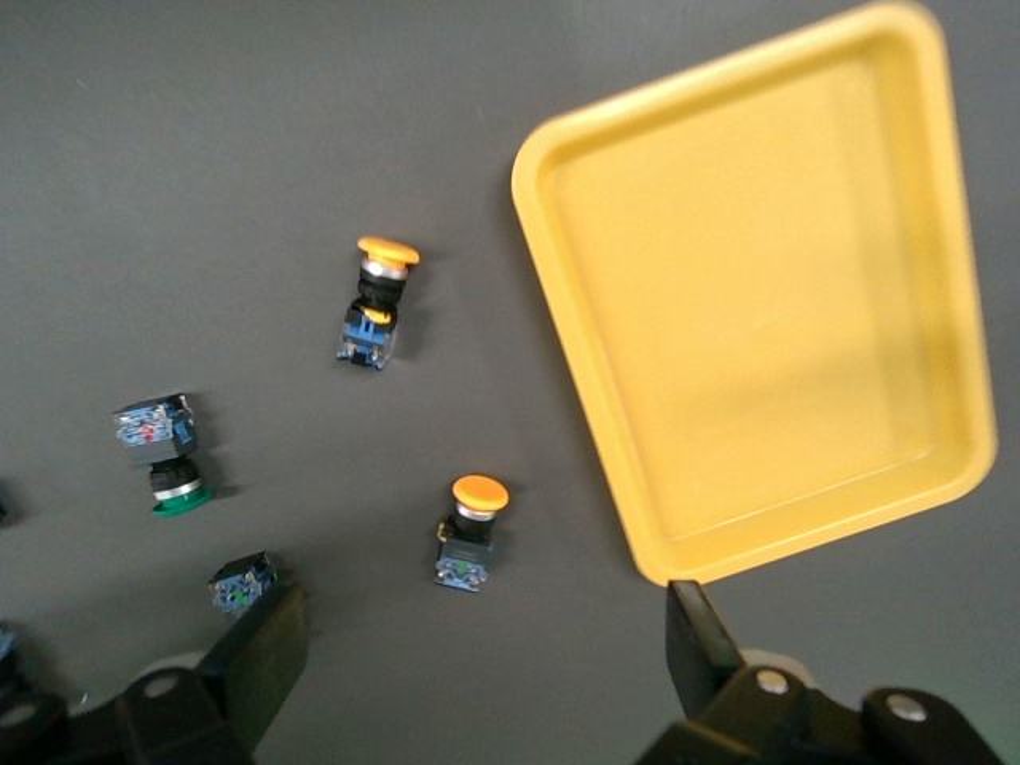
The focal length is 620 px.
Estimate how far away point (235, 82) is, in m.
0.373
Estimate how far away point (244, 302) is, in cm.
41.0
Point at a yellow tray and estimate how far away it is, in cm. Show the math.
Position in the image: (764, 302)
Opposite edges: (709, 63), (865, 530)
Apparent size = sqrt((865 - 709)**2 + (530 - 63)**2) = 492 px
True size ~ 33.4 cm
Distance from the camera = focal length * true size / apparent size = 620 * 33.4 / 492 = 42.1 cm
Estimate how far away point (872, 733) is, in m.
0.093
